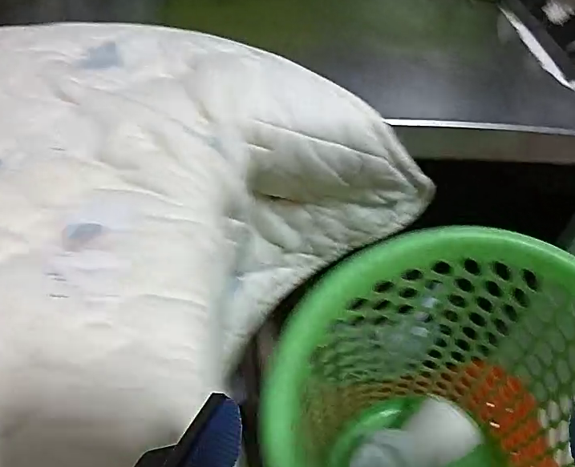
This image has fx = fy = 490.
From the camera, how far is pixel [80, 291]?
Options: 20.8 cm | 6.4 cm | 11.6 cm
20.8 cm
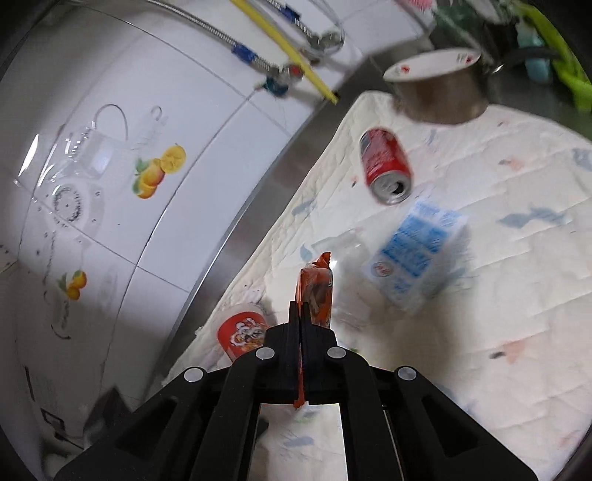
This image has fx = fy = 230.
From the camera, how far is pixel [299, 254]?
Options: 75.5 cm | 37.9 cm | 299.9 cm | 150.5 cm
37.9 cm
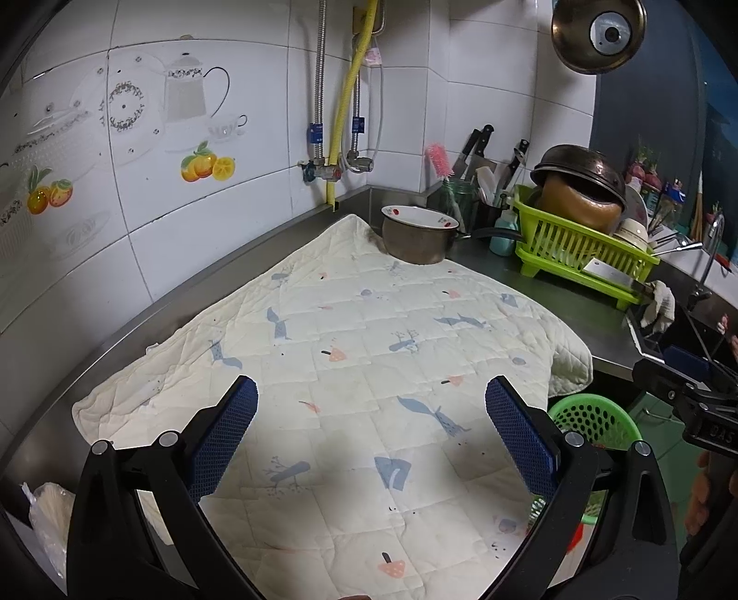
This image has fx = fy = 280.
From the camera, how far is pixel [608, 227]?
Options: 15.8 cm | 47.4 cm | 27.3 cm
47.4 cm
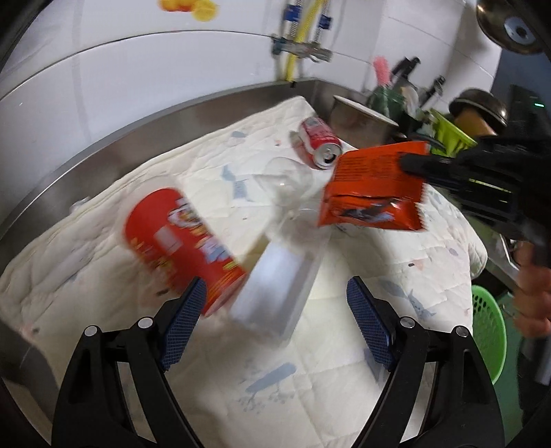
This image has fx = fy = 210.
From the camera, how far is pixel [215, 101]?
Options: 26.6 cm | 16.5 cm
26.6 cm
